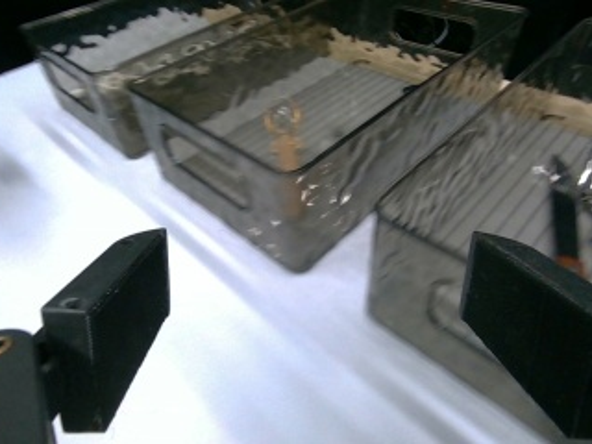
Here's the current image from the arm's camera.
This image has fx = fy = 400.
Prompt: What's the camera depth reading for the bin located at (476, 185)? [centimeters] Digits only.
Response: 28.1

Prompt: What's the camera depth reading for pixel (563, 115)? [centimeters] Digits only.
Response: 33.0

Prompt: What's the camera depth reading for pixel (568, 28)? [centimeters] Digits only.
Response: 120.8

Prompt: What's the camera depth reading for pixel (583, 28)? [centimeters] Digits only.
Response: 29.3

